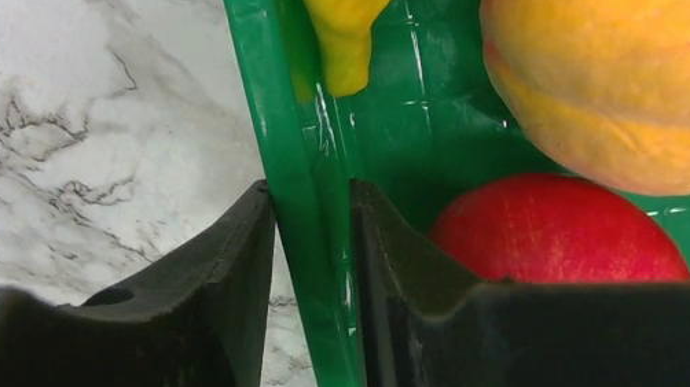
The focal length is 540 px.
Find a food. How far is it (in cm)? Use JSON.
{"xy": [531, 227], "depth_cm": 13.5}
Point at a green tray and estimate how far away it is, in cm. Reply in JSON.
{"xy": [430, 132], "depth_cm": 18.9}
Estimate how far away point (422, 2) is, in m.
0.18
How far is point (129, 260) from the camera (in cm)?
21.1
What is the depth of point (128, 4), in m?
0.19
